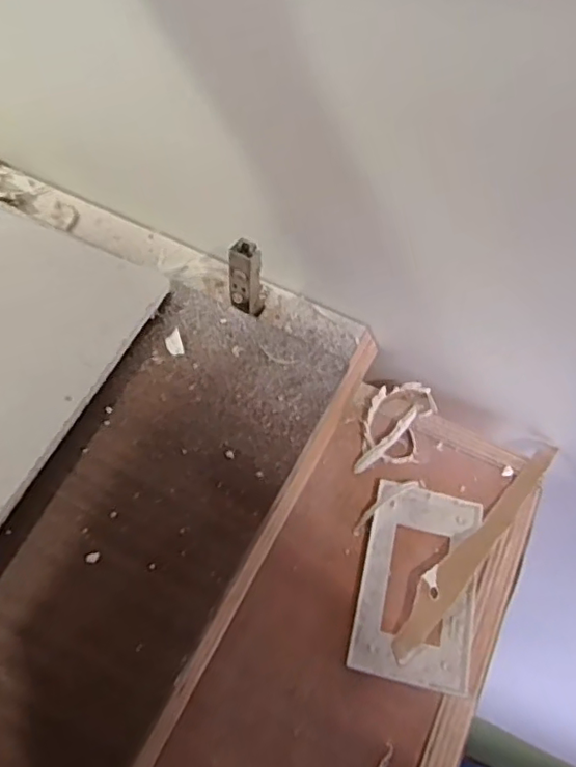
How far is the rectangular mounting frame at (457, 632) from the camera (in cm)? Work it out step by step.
Edge pixels: (439, 492), (403, 684)
Actual size ~ 12.2 cm
Size in pixels = sqrt((439 - 403)**2 + (684 - 492)**2) = 195 px
Focal length ~ 630 px
Distance = focal length * actual size / size in pixels = 630 * 12.2 / 195 = 39.4 cm
